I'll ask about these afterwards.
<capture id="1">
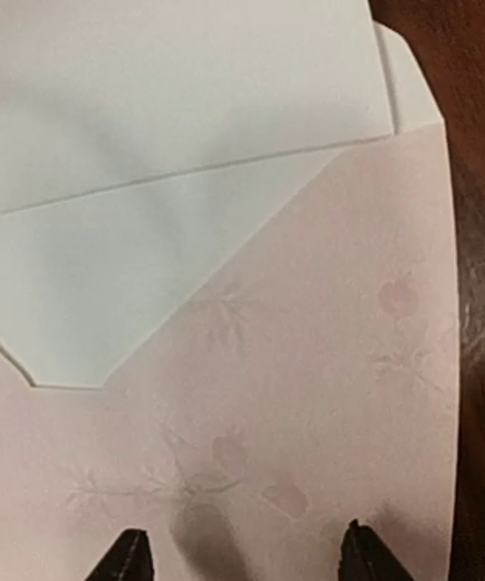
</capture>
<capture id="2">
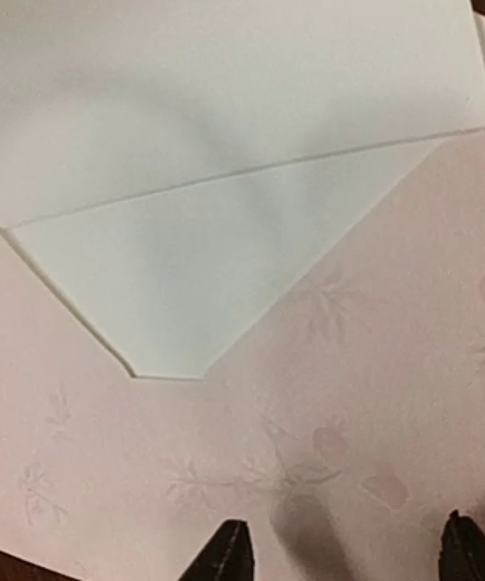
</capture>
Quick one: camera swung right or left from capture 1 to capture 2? left
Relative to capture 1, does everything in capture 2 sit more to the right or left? right
